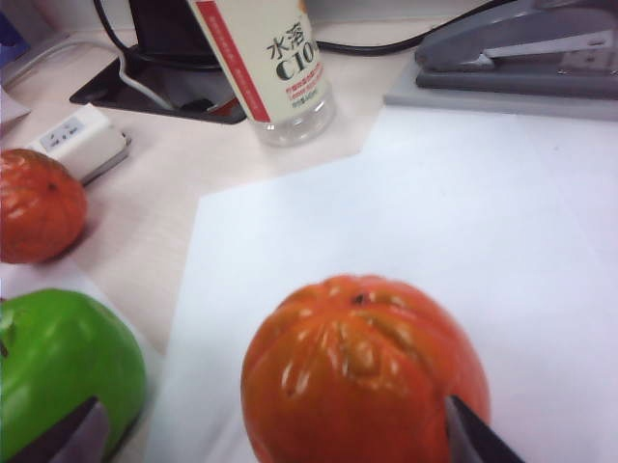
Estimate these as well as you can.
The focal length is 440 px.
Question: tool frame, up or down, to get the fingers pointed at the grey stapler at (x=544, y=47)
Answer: up

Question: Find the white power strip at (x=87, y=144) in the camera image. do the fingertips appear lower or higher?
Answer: lower

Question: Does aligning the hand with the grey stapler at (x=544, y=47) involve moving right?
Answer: yep

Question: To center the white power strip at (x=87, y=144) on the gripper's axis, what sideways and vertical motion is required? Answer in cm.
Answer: 17.5 centimeters to the left; 4.2 centimeters down

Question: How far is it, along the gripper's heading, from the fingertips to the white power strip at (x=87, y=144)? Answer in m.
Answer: approx. 0.265 meters

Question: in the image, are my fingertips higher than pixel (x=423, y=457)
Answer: yep

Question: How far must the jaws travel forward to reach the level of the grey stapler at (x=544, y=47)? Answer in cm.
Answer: approx. 20.3 centimeters

